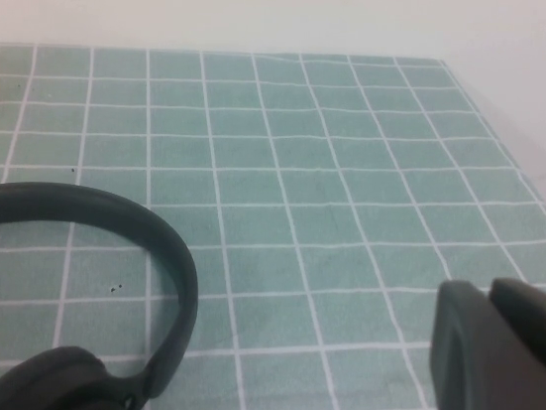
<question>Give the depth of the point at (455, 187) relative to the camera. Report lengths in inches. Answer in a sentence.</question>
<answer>It's about 19.3 in away.</answer>
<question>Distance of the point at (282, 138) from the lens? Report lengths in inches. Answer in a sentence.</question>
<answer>The depth is 20.0 in.</answer>
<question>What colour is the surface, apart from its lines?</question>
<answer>Pale green</answer>
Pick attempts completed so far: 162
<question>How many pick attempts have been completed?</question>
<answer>162 pick attempts have been completed.</answer>
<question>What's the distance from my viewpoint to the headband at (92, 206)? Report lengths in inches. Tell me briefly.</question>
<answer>15.5 in, roughly.</answer>
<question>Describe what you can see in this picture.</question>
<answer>A pair of black headphones, partly out of view, lies on a pale green tiled surface with white lines, and dark, blurry gripper parts show at the lower right.</answer>
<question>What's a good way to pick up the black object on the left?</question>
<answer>Grip it gently by the curved band and lift slowly, without twisting or bending it.</answer>
